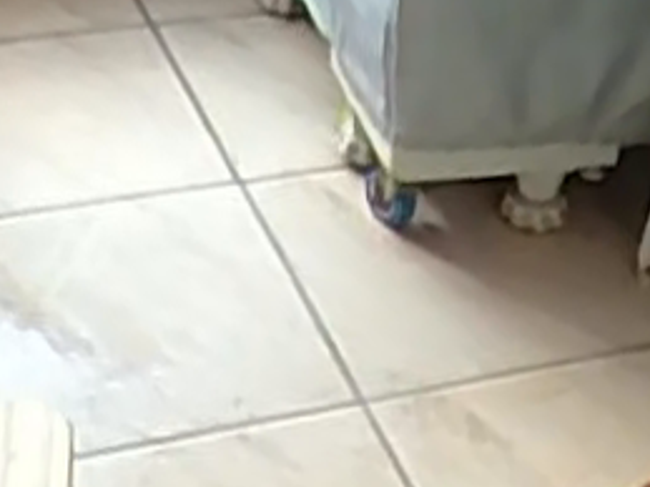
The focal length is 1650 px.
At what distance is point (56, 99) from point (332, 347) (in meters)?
0.42

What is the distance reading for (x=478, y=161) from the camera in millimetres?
1366

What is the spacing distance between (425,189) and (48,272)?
0.32 metres

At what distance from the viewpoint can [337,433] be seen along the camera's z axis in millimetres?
1193

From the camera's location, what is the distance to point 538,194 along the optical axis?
1.42m

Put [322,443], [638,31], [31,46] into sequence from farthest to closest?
[31,46], [638,31], [322,443]

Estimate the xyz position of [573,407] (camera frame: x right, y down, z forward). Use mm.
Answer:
(186, 123, 1233)

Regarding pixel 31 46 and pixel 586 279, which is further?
pixel 31 46

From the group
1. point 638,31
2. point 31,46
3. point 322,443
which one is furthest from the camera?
point 31,46

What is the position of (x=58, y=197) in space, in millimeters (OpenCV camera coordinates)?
(-225, -40, 1406)

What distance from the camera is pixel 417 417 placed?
1222 mm

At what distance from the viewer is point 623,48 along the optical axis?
1335mm

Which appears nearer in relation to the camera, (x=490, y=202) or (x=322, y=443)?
(x=322, y=443)

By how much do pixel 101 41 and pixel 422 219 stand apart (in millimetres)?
431

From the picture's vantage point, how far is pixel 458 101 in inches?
51.77

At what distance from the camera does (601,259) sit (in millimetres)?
1386

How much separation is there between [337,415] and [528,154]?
30.6cm

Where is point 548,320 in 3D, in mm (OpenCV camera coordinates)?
(175, 60, 1289)

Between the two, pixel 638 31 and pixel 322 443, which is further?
pixel 638 31

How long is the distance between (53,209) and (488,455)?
44.7cm

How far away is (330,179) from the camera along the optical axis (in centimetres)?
146.1

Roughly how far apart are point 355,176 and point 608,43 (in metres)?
0.27

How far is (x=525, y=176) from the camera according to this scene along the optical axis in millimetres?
1400
